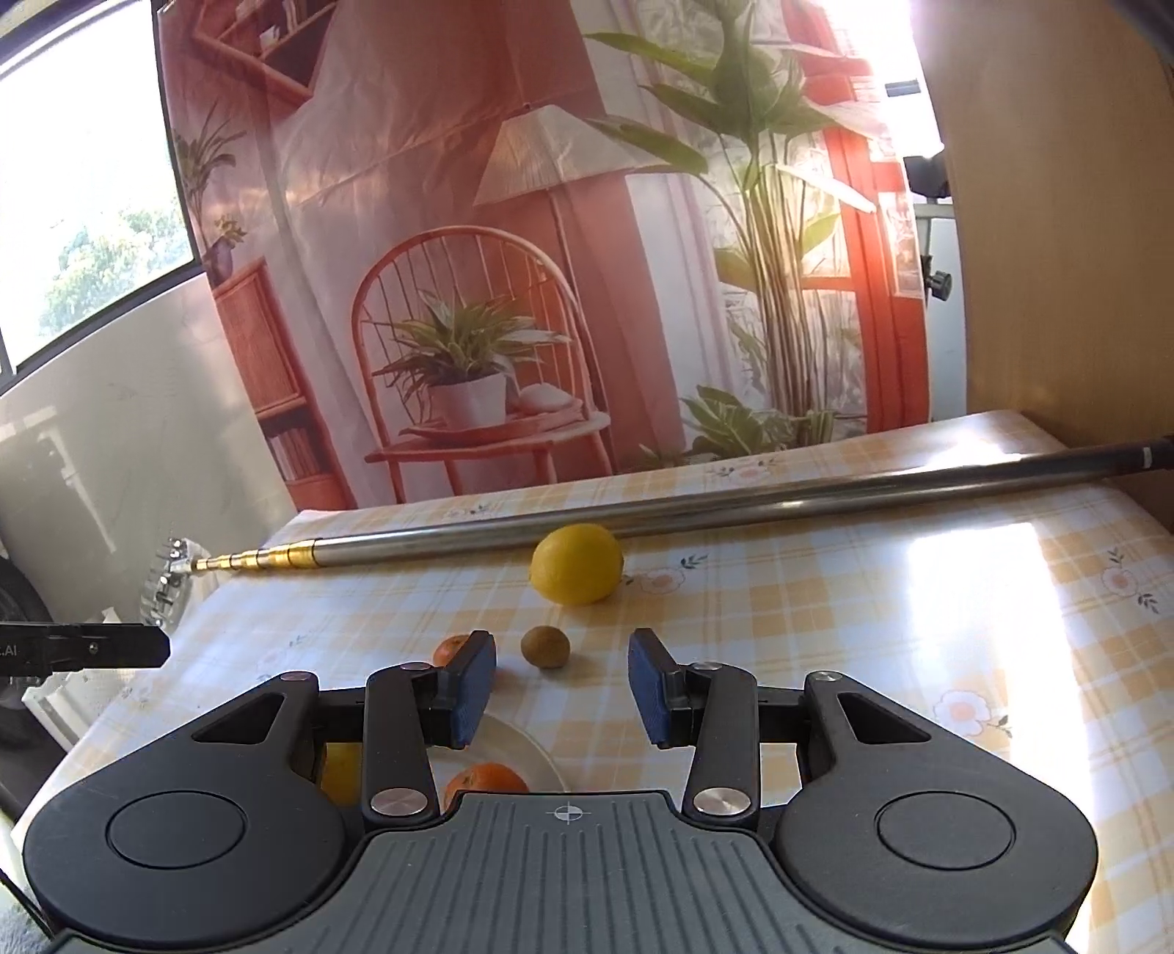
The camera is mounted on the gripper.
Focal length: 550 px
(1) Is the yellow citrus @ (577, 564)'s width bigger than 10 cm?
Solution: no
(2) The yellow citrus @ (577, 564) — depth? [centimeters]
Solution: roughly 34.5 cm
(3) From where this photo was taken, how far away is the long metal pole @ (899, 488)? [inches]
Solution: roughly 13.6 in
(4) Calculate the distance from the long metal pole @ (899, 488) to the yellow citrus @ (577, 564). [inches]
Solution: roughly 9.5 in
